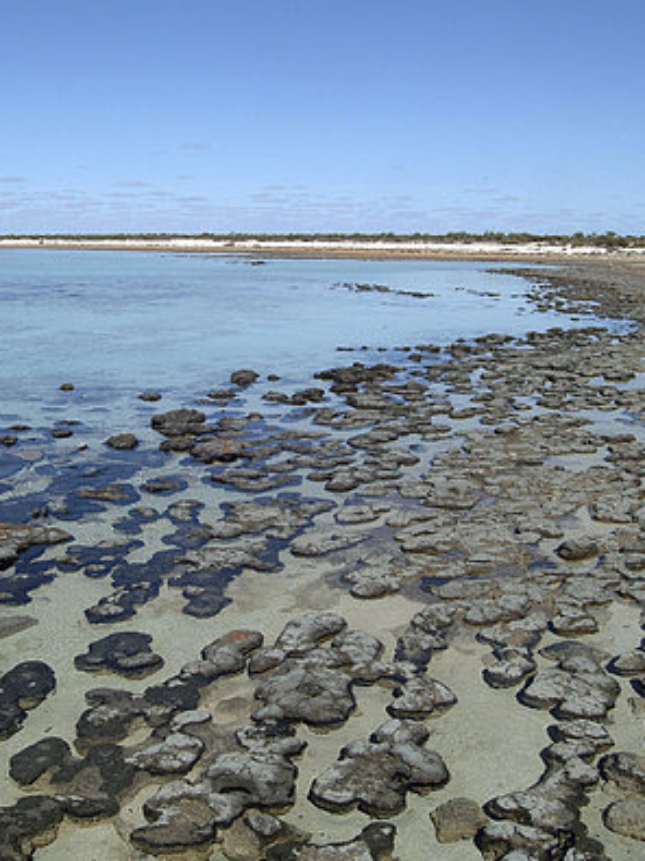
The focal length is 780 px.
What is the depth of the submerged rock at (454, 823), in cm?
418.9
